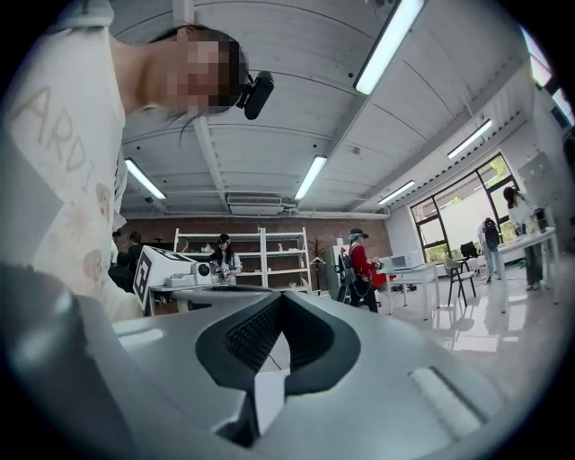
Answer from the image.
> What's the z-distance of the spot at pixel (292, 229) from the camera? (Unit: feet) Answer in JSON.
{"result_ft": 12.9}
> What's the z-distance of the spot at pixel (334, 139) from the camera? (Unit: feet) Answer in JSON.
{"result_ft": 5.8}
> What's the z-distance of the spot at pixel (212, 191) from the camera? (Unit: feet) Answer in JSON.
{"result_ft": 8.5}
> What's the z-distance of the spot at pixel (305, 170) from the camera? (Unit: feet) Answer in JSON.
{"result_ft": 8.5}
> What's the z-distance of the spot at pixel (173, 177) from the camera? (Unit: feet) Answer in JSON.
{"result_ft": 7.4}
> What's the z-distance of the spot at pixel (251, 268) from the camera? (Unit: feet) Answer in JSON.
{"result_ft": 11.0}
